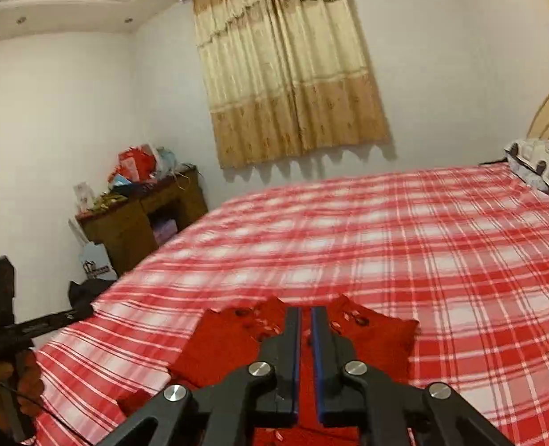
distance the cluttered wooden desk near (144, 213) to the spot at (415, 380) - 2.12m.
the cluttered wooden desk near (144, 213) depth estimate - 1.99m.
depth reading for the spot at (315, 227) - 0.86m.
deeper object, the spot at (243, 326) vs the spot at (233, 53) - The spot at (233, 53).
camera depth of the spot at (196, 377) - 0.38m.
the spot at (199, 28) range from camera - 2.02m.
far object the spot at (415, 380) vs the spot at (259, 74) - The spot at (259, 74).
